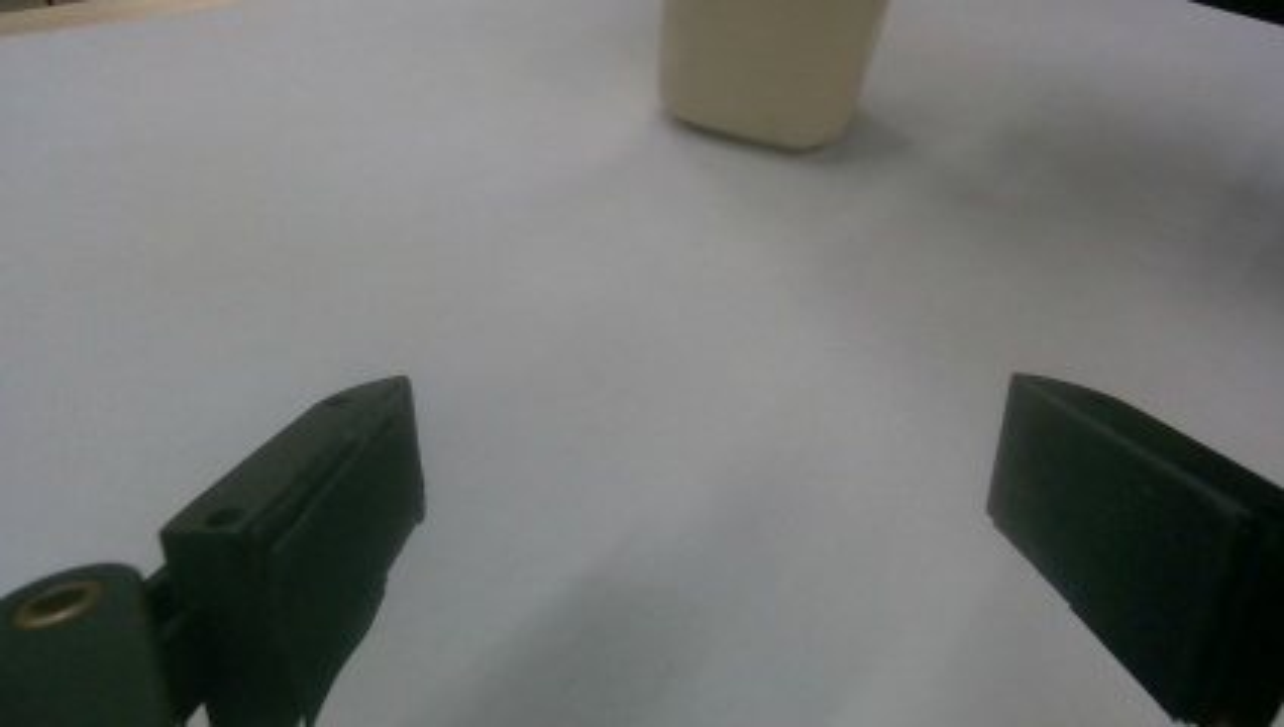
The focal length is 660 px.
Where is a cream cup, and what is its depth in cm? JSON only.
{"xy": [770, 71], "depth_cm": 24.4}
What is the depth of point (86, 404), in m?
0.16
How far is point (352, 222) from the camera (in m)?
0.22
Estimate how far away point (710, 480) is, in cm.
16.4
